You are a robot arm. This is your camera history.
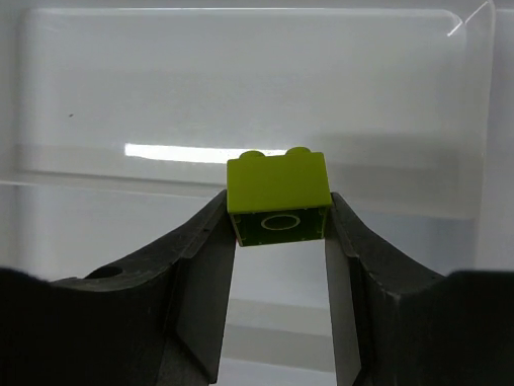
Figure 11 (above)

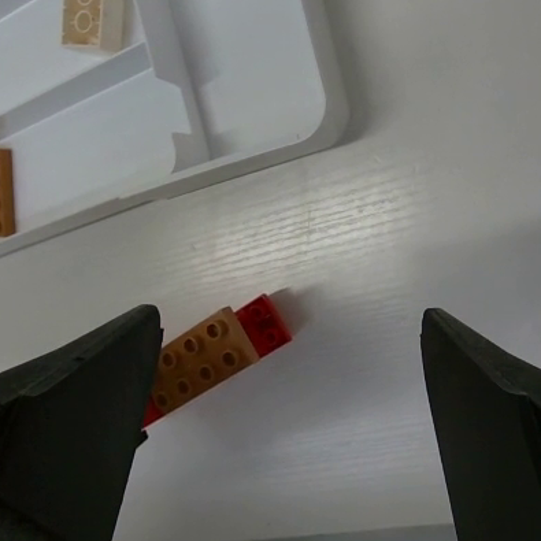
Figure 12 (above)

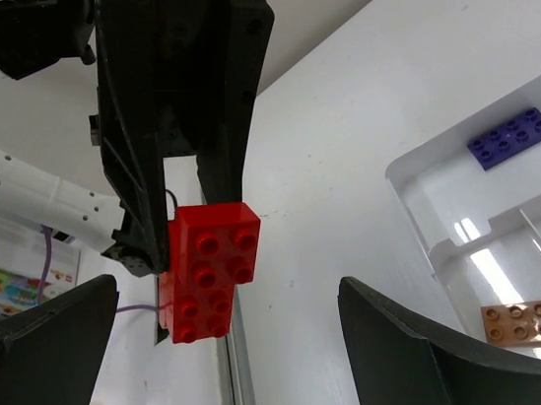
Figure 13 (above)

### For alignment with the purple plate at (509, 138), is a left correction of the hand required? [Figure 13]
no

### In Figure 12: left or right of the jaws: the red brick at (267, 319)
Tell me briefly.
From what I can see, left.

